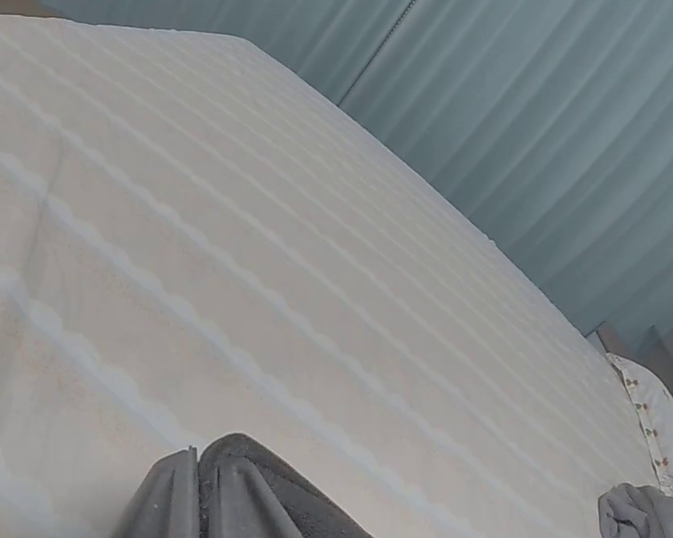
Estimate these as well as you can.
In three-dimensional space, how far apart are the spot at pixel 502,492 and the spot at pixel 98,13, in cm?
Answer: Roughly 197.6 cm.
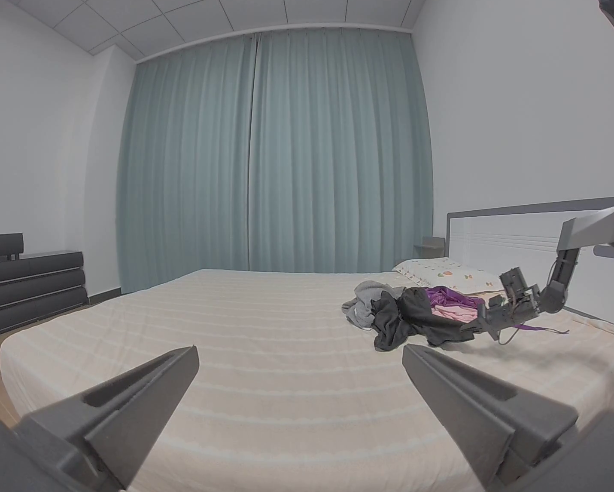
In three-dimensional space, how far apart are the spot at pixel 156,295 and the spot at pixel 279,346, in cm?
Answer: Roughly 78.3 cm.
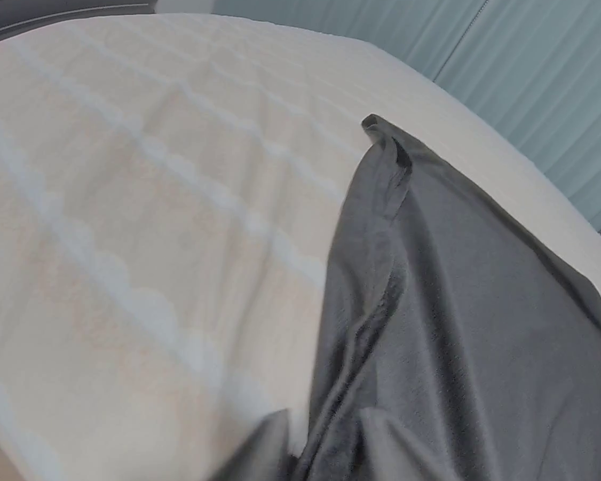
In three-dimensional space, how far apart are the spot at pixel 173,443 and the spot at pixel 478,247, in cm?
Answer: Roughly 27.1 cm.
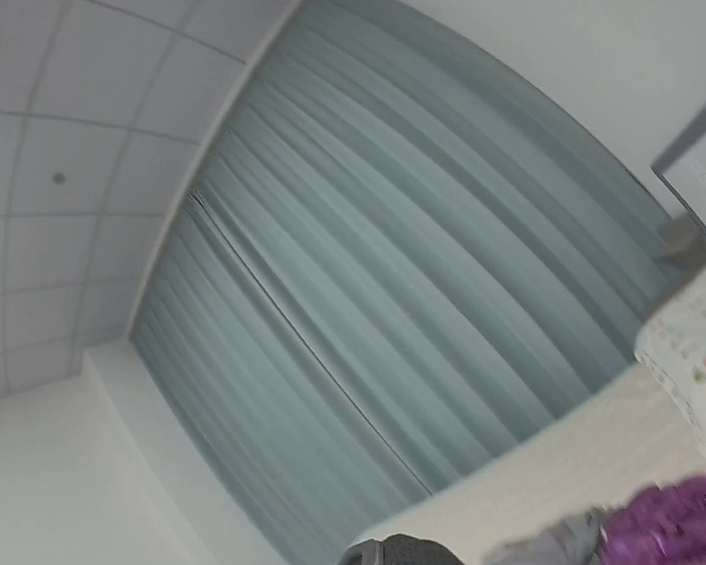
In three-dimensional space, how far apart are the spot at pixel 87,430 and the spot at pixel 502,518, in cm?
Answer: Roughly 333.0 cm.
